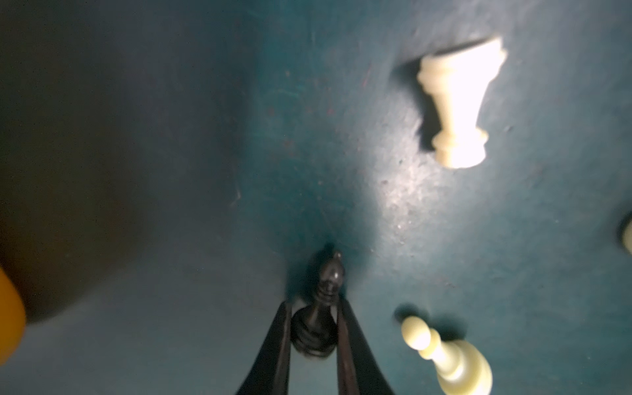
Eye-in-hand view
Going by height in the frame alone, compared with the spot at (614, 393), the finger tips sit higher.
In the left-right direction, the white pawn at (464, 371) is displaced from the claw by 5.9 centimeters right.
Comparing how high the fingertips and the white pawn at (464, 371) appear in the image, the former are higher.
